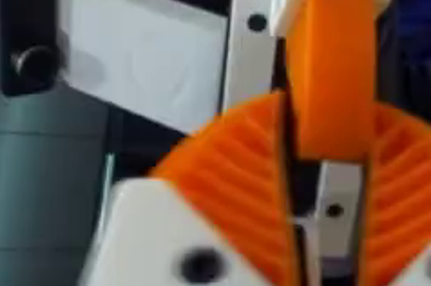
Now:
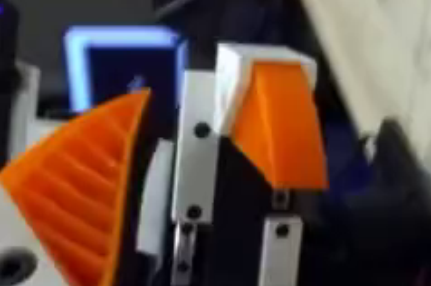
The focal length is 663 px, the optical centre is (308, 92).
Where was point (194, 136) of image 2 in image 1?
[248, 28]
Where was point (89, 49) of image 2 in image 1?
out of view
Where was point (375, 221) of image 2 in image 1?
out of view
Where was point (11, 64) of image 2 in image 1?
out of view
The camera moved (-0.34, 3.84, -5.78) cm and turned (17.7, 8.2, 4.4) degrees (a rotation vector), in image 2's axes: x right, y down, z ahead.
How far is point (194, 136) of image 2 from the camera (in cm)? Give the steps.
In image 1: (248, 28)
Lens distortion: small
With the camera's turn undone = (248, 28) rotated by (-17.7, -8.2, -4.4) degrees = (151, 245)
Disparity in y = 245 - 136 = 109 px
Pixels from centre = 245 - 92 = 153 px
Depth = (focal length · move down - pixels from centre · move ahead) / disparity = (663 · 3.84 - 153 · (-5.78)) / 109 = (2545.92 - (-884.34)) / 109 = 3430.26 / 109 = 31.5 cm
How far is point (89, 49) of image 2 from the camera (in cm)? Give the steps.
In image 1: out of view, so can't triangulate
Estimated depth ≈ 200.4 cm
